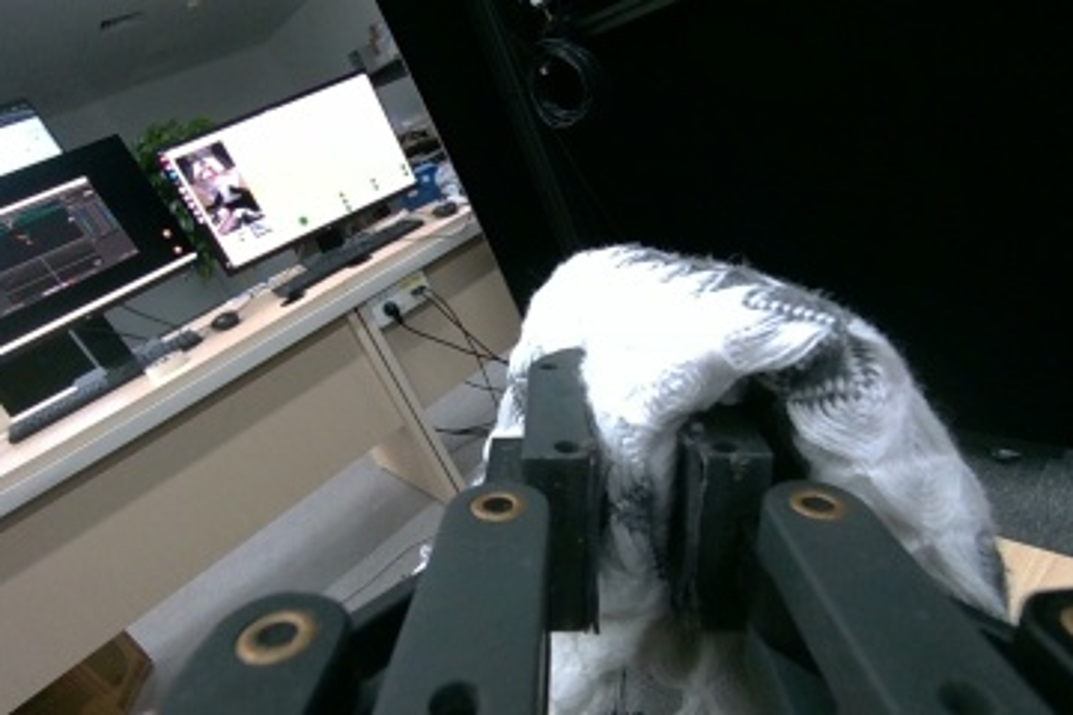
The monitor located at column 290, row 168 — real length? 59.6 cm
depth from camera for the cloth 8.6 cm
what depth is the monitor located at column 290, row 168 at 179.6 cm
